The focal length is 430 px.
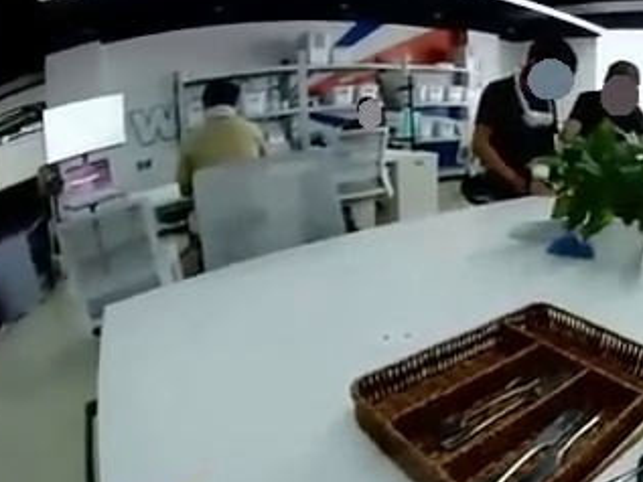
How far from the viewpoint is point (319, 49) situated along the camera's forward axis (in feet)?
15.907

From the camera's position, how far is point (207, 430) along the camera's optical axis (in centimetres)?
50.9

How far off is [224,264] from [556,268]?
0.936 meters

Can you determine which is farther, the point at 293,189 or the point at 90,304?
the point at 90,304

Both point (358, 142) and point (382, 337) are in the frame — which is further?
point (358, 142)

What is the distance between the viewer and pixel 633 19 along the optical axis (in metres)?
3.921

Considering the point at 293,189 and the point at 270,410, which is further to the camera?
the point at 293,189

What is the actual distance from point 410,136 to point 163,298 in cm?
357.3

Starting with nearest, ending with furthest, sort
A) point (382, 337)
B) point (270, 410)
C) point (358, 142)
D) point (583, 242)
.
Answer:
point (270, 410) → point (382, 337) → point (583, 242) → point (358, 142)

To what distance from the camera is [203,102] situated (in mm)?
2286

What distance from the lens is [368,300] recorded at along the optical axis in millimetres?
811

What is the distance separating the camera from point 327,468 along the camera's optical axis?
419 mm

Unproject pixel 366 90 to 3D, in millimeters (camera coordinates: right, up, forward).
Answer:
(457, 1861, 5052)

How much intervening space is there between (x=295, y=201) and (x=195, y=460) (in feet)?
3.240

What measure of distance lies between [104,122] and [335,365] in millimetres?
2718

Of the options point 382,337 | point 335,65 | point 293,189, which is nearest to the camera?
point 382,337

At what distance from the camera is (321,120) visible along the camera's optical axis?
498.2 centimetres

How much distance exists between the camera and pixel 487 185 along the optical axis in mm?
1893

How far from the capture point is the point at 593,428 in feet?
1.234

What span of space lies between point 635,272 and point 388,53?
5.026 metres

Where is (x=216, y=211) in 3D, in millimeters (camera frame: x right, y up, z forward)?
(-327, 94, 1288)

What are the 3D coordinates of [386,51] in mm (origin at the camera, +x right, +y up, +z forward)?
(685, 2455, 5122)

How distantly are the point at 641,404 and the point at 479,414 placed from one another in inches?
7.66
